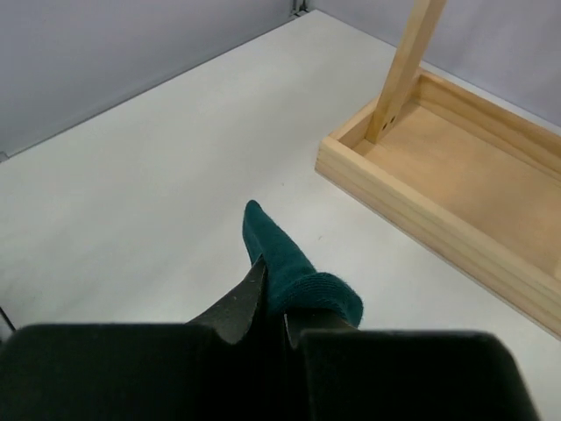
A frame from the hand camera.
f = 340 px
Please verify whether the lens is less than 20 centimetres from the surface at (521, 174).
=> no
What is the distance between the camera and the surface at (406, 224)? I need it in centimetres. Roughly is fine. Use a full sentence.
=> The camera is separated from the surface at (406, 224) by 39 centimetres.
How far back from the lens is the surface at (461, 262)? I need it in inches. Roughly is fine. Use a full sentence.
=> From the viewpoint of this photo, the surface at (461, 262) is 14 inches away.
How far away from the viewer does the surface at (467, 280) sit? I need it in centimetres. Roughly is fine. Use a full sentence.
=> The camera is separated from the surface at (467, 280) by 37 centimetres.
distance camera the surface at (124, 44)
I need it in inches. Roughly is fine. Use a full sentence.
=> From the lens, the surface at (124, 44) is about 21 inches away.
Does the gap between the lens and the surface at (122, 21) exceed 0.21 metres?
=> yes
